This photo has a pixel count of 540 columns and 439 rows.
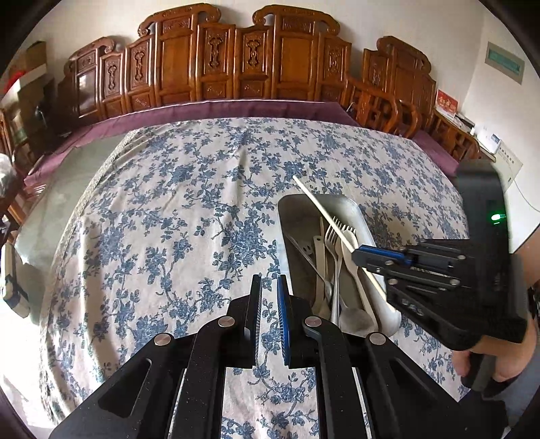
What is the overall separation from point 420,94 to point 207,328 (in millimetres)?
1830

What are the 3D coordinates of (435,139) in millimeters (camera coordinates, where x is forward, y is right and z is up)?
(1104, 1273, 694)

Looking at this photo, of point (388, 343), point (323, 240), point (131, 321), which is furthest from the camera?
point (323, 240)

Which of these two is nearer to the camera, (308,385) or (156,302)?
(308,385)

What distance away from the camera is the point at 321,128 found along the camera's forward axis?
56.6cm

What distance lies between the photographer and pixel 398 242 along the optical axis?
321mm

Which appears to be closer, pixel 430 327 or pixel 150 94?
pixel 430 327

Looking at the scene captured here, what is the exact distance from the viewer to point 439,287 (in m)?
0.105

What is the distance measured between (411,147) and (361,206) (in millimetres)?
519

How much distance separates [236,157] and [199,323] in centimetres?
33.4

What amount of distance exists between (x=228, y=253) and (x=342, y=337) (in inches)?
9.07

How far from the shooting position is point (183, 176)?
1.240 ft

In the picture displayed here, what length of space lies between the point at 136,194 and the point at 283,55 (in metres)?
1.133

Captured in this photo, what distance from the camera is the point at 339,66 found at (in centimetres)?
93.4

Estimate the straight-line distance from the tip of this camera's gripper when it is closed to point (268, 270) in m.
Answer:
0.144

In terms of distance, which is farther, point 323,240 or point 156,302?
point 323,240

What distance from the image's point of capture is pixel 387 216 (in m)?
0.357

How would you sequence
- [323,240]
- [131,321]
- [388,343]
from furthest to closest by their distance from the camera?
1. [323,240]
2. [131,321]
3. [388,343]

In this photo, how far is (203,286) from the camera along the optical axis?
25.1cm

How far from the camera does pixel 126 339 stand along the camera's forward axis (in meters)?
0.189

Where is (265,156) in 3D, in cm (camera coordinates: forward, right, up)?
(43.8, -1.0, 16.2)

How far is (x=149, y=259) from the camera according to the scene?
0.869 ft

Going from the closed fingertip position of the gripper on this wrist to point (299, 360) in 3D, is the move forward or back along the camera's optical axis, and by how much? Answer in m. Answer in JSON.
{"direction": "back", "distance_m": 0.064}

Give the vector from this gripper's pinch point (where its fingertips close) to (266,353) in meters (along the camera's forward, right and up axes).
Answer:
(0.076, -0.003, -0.106)

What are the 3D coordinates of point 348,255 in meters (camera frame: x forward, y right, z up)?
(0.277, 0.111, -0.036)

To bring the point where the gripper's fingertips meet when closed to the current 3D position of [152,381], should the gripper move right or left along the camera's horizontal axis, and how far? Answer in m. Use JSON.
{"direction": "left", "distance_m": 0.036}

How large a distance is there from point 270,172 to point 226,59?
1005 mm
